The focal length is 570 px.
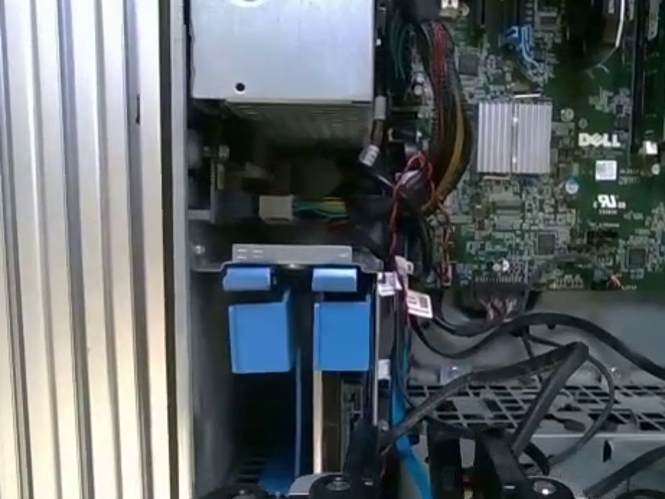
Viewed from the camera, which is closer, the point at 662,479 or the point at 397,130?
the point at 662,479

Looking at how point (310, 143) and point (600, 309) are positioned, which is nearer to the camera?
point (310, 143)

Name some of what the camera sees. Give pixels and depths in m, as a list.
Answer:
- green motherboard [597, 166]: 0.336 m

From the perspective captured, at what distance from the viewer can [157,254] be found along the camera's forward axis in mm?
367

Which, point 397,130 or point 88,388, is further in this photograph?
point 88,388

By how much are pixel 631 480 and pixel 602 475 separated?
1.4 centimetres

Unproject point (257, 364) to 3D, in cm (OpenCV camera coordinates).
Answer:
(-2.8, 4.3, 21.4)

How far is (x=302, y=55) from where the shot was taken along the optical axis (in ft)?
0.65

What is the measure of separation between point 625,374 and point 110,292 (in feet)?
1.09

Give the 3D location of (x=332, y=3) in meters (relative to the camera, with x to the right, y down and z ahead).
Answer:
(0.000, -0.083, 0.197)

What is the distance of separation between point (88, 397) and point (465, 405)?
23.6 centimetres

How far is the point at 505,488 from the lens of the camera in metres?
0.11

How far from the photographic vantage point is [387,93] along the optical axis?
1.083 feet

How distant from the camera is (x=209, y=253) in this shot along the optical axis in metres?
0.22

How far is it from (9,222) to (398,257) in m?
0.25

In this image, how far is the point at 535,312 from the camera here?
35.0cm

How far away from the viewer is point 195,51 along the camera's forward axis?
0.20m

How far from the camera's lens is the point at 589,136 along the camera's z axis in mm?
335
